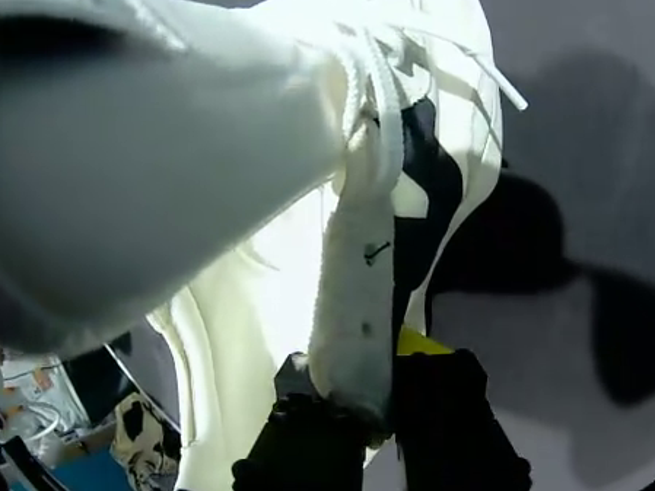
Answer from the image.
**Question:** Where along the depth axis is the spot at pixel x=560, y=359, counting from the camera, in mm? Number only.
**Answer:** 132

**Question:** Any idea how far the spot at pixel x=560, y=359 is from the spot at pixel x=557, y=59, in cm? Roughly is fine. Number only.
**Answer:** 17

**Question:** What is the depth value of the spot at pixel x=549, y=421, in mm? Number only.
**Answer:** 137

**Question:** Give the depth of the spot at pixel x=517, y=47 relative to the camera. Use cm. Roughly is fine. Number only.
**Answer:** 12

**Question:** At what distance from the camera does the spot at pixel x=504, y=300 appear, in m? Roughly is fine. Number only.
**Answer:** 0.15

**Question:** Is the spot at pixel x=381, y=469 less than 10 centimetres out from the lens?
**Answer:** no

